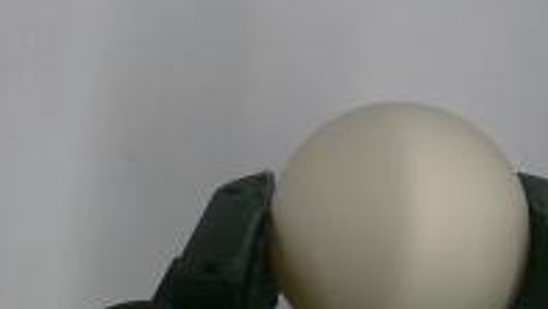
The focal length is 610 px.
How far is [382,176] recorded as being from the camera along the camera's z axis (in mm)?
75

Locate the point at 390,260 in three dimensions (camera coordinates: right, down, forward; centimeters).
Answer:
(1.4, 1.3, 7.2)

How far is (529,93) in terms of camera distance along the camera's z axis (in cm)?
25.0

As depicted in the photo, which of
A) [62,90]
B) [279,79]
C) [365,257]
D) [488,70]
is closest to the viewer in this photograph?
[365,257]

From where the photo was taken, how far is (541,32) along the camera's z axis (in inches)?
9.96

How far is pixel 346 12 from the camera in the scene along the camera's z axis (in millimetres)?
274

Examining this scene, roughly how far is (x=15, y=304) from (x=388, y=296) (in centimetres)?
25.8

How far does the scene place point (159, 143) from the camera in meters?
0.285

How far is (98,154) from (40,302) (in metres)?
0.072

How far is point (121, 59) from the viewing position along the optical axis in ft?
0.973

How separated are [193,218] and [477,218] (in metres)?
0.212

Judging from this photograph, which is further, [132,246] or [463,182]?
[132,246]

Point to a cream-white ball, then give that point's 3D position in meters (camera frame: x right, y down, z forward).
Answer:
[396, 229], at (0.015, 0.009, 0.072)

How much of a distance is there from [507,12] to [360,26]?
0.213 ft

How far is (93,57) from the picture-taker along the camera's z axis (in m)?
0.300

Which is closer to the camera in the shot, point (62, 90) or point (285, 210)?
point (285, 210)

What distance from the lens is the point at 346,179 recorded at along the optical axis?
0.077 m

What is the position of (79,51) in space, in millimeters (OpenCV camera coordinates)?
(-92, -49, 302)
